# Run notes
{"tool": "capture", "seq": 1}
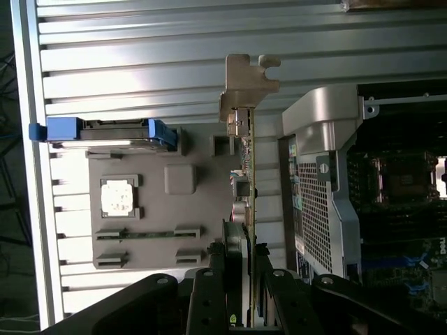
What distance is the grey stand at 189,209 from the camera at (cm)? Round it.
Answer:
40 cm.
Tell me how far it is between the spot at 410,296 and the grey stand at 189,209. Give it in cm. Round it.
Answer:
34 cm.
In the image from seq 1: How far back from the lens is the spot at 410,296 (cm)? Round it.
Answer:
39 cm.
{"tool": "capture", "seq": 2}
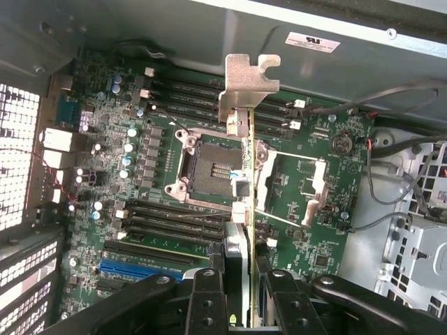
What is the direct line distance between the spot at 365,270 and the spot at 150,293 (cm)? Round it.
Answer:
30 cm.
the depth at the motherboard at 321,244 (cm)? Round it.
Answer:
29 cm.
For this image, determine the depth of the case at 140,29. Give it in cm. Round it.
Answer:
20 cm.
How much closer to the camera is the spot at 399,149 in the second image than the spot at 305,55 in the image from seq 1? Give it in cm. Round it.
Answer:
11 cm.
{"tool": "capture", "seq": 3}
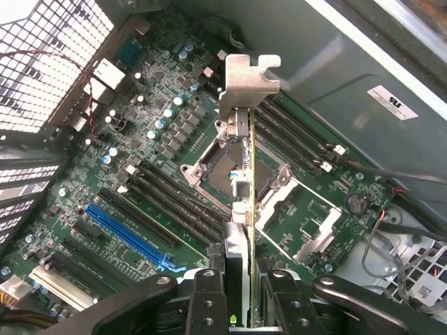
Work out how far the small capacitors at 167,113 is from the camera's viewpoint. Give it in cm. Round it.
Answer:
27 cm.
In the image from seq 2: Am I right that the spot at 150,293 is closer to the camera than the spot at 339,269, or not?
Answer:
Yes.
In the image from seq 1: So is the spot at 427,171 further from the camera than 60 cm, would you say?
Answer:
No.
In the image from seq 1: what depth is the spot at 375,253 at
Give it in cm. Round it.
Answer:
39 cm.
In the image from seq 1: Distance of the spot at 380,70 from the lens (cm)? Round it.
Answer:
41 cm.
